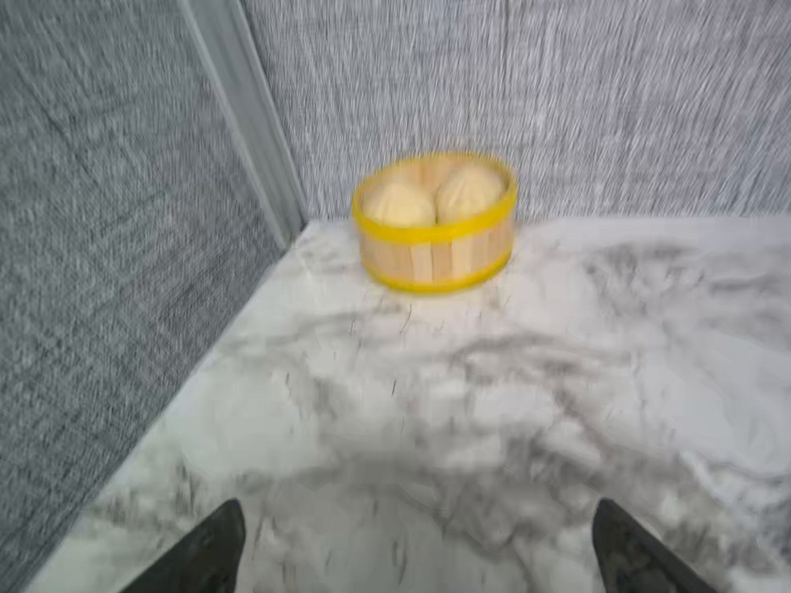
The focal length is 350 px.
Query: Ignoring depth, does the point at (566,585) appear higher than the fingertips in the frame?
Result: No.
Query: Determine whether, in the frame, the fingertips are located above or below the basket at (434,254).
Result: In the frame, the fingertips are below the basket at (434,254).
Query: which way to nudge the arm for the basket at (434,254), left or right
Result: Easy: right.
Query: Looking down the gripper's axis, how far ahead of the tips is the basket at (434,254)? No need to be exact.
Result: Still 22 cm.
